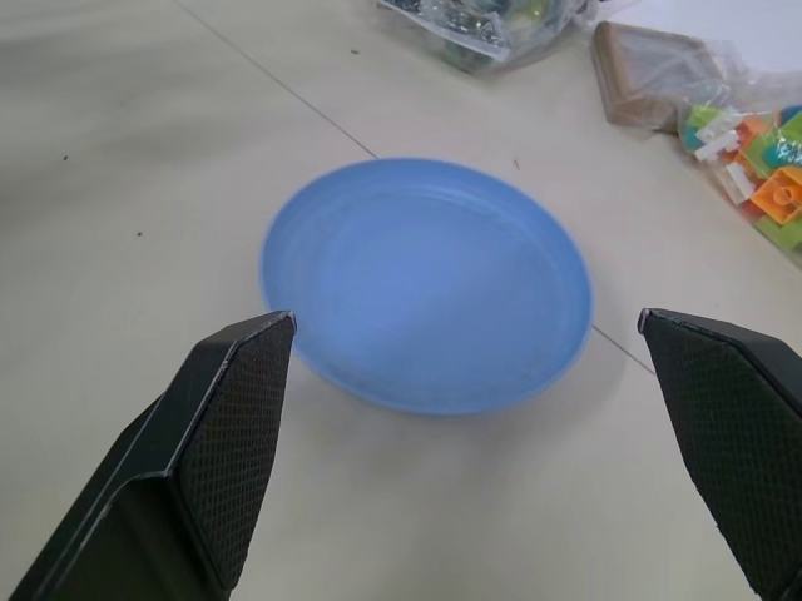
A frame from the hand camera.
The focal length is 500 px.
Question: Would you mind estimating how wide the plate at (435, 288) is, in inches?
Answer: Probably around 7.9 inches.

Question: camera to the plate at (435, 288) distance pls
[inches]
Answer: Around 12.5 inches.

